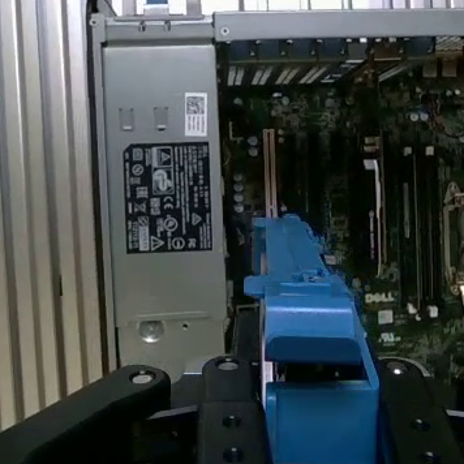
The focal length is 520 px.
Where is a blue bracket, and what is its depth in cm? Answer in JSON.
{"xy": [322, 424], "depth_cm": 10.4}
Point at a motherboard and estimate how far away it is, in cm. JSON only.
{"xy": [426, 171], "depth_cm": 46.1}
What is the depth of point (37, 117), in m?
0.470
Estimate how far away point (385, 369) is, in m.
0.115
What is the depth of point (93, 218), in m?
0.479
